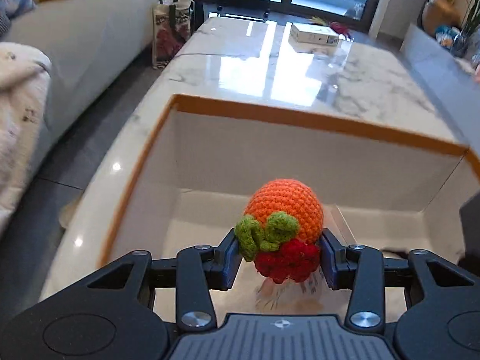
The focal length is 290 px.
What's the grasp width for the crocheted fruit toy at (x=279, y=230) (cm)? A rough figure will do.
4 cm
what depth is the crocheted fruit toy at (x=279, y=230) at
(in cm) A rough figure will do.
12 cm
